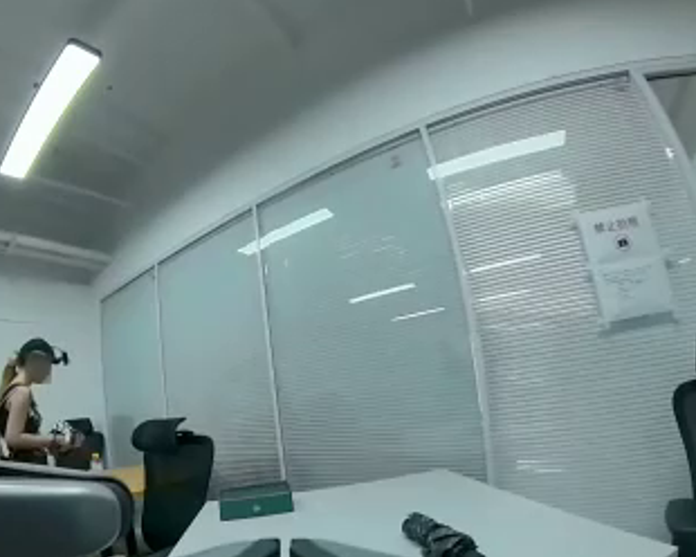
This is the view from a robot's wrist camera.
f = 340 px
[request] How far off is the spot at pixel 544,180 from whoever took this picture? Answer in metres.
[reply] 1.4 m
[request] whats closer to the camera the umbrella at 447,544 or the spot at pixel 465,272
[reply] The umbrella at 447,544
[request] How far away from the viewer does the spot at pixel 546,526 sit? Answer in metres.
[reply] 0.6 m
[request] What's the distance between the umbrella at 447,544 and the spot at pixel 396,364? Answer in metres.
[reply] 1.0 m
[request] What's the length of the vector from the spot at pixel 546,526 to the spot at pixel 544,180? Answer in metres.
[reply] 1.3 m
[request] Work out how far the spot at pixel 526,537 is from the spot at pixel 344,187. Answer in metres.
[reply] 1.7 m
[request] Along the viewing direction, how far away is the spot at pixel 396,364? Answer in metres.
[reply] 1.5 m
